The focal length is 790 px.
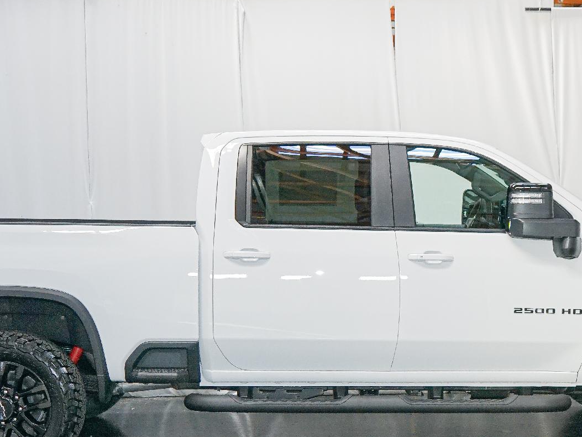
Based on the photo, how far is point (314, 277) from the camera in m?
4.10

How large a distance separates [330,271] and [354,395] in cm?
72

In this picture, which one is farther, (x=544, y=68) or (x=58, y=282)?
(x=544, y=68)

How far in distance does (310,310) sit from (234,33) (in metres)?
3.19

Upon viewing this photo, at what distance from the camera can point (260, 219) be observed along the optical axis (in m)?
4.21

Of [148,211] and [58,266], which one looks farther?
[148,211]

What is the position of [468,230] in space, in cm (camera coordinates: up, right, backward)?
(-7, 95, -419)

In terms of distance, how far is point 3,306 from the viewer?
13.8 feet

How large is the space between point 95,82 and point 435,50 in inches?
110

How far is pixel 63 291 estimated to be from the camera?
413 cm

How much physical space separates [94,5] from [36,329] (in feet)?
10.5

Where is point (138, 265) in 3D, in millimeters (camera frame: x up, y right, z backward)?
(-245, -793, -4097)

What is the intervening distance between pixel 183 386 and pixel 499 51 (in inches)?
157

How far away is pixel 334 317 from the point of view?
4096 millimetres

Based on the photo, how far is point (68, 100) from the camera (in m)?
6.53

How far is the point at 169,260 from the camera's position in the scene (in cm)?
409

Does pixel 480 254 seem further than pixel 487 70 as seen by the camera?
No

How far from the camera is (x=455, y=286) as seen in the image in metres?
4.12

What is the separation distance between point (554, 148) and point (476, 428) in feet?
8.45

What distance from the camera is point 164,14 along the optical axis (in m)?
6.53

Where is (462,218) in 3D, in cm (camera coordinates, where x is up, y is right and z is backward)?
(0, 93, -427)
